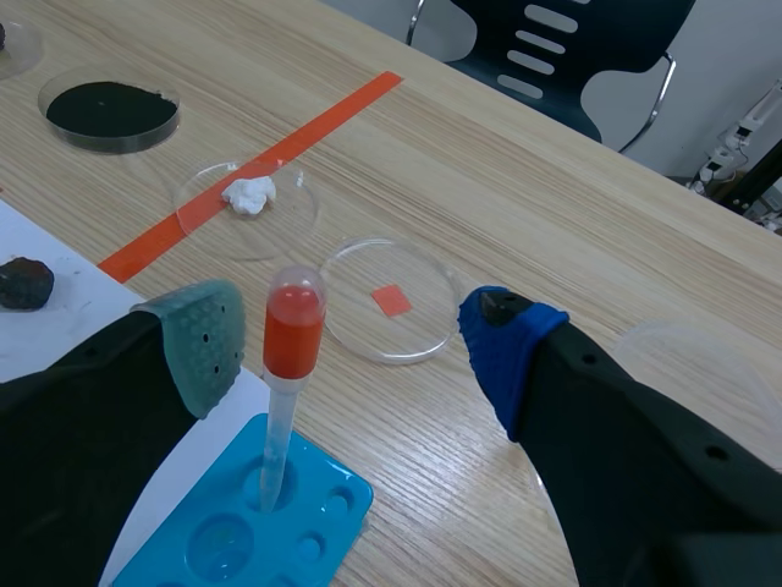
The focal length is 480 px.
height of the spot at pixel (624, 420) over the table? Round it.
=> About 0.18 metres.
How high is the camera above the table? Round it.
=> About 0.24 metres.
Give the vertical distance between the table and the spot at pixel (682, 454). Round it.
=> About 0.18 metres.
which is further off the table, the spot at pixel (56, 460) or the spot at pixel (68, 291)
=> The spot at pixel (56, 460).
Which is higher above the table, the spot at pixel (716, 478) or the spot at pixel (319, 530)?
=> The spot at pixel (716, 478).
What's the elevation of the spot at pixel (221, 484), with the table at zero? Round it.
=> About 0.07 metres.
